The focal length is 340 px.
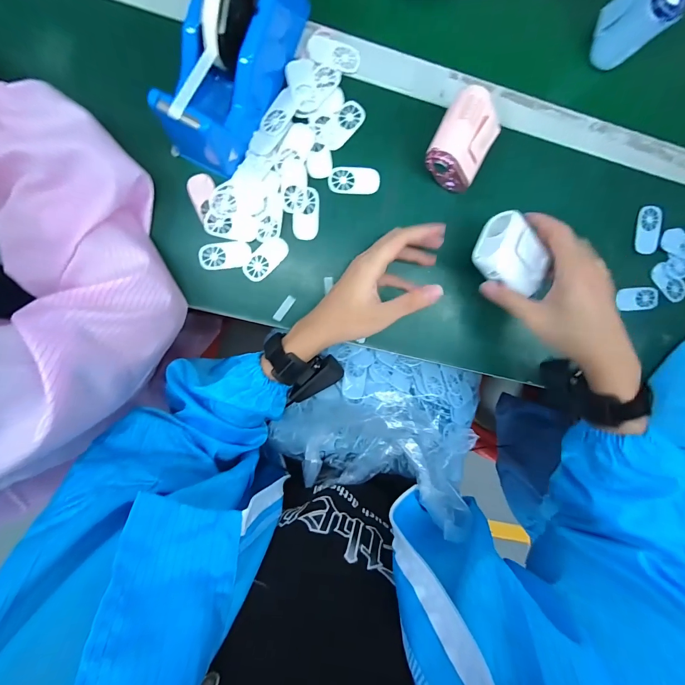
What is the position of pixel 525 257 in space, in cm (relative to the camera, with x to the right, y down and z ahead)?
(19.2, -9.0, 35.7)

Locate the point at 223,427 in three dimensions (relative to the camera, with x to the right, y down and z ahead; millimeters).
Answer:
(-134, 95, 381)

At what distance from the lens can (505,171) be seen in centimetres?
55.1

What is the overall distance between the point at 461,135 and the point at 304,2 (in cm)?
21.7

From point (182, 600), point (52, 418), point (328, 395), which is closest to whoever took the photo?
point (182, 600)

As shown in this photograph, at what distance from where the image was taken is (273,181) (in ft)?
1.257

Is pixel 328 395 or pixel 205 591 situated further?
pixel 328 395

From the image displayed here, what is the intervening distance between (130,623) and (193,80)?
0.397 metres

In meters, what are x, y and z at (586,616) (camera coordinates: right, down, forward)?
(0.173, 0.194, 0.241)

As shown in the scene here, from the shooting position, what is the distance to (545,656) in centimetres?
18.6

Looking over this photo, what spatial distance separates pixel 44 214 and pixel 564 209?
0.644 m

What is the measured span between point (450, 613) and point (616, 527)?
0.220m

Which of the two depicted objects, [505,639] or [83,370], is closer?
[505,639]

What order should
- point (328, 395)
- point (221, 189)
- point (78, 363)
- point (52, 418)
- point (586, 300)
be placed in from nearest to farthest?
point (52, 418) → point (78, 363) → point (586, 300) → point (221, 189) → point (328, 395)

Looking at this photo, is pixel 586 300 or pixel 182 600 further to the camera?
pixel 586 300

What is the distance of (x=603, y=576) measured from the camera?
0.297 m

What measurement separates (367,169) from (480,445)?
2.411 ft

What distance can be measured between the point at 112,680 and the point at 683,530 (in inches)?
18.34

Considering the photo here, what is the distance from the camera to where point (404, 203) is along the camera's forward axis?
0.406 metres

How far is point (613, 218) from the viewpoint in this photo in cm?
45.9

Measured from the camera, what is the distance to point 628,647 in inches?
9.25

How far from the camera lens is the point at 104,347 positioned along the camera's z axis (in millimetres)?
316

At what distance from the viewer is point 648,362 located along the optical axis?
457 mm
